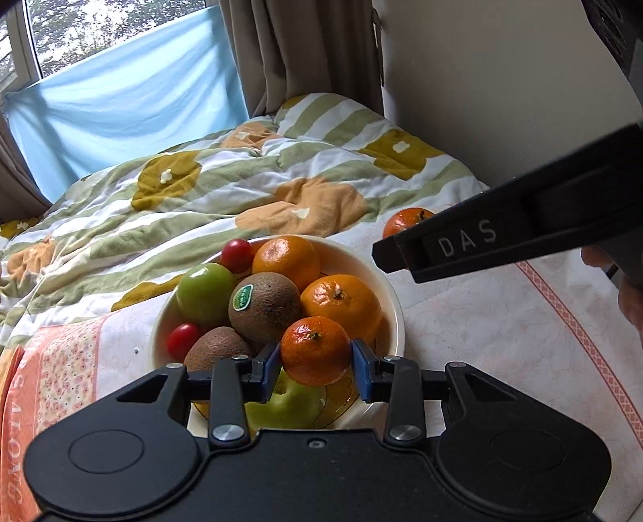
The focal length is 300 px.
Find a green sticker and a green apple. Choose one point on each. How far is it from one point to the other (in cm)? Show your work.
Green sticker: at (242, 298), depth ≈ 19.5 cm
Green apple: at (204, 290), depth ≈ 22.5 cm
Gap across the image ≈ 3.9 cm
Depth gap = 22.5 - 19.5 = 3.0 cm
Straight-line distance = √(gap across the image² + depth gap²) = √(3.9² + 3.0²) = 4.9 cm
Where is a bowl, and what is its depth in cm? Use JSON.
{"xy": [347, 415], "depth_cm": 17.8}
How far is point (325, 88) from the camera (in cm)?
104.7
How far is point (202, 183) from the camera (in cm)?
72.0
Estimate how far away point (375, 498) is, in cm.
4.3
